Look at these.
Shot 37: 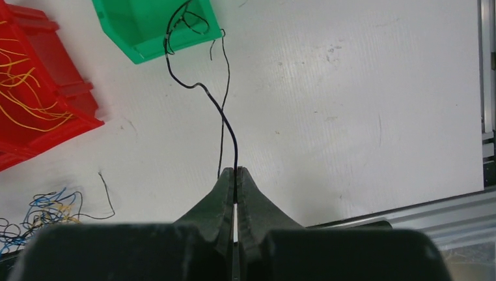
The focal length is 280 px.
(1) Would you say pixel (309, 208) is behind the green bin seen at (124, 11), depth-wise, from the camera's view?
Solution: Yes
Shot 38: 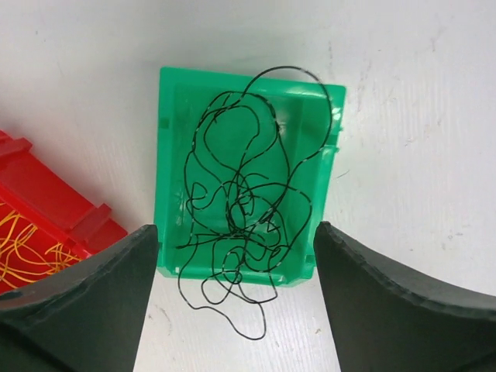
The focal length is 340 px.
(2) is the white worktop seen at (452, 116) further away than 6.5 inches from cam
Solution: Yes
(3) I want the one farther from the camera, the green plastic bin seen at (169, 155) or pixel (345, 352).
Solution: The green plastic bin seen at (169, 155)
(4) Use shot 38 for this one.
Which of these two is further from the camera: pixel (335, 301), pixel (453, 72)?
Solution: Pixel (453, 72)
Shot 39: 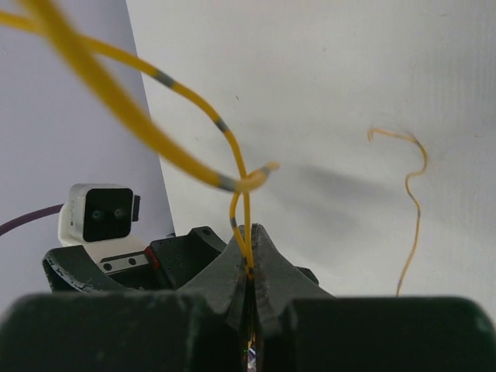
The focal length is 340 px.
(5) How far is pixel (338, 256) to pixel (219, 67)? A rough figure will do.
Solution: 10 inches
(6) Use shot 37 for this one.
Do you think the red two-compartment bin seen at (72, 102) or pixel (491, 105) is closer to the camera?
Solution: The red two-compartment bin seen at (72, 102)
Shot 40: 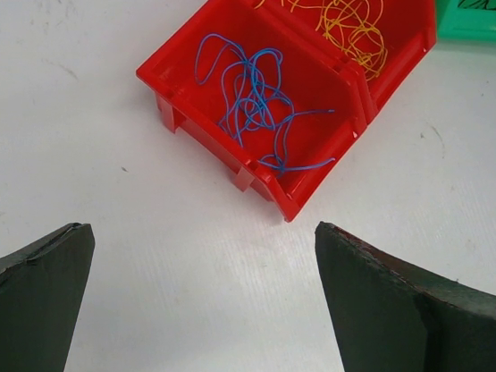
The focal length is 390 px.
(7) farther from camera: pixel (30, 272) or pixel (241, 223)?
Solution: Pixel (241, 223)
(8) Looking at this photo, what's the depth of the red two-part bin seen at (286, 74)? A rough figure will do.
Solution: 15 inches
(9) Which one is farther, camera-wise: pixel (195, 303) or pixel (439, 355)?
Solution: Pixel (195, 303)
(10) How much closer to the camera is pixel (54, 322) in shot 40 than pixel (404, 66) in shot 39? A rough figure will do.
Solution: 4 inches
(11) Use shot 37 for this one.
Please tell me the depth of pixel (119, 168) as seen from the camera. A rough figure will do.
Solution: 17 inches
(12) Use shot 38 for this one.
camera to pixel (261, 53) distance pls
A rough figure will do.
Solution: 11 inches
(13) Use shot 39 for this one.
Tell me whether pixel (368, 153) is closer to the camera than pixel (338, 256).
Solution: Yes
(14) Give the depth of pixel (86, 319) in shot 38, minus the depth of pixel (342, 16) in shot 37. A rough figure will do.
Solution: -11 inches
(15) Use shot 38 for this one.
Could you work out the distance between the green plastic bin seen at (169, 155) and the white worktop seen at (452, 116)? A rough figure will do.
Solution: 10 inches
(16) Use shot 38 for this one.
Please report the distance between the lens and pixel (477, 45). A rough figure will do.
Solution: 11 inches
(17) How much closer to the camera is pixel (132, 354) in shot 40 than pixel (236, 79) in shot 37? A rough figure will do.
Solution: 2 inches
